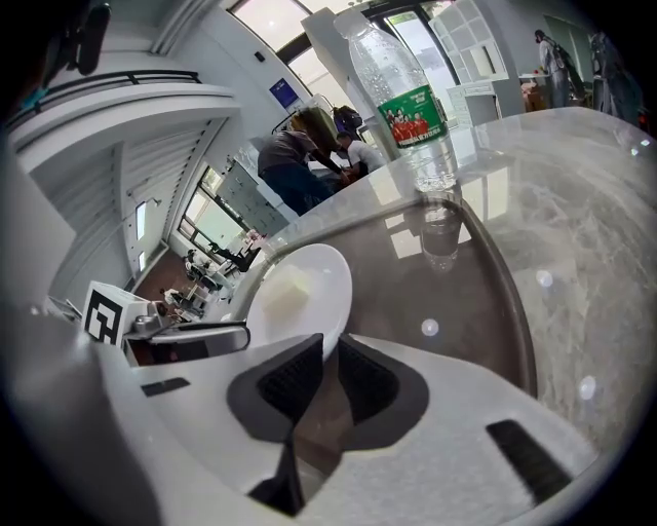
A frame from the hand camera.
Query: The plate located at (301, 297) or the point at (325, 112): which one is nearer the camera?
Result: plate located at (301, 297)
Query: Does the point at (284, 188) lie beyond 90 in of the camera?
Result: no
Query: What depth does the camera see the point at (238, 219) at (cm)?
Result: 381.0
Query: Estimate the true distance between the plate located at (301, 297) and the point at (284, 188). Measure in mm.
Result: 1340
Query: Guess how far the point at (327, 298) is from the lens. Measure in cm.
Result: 15.1
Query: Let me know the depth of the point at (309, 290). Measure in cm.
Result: 16.9
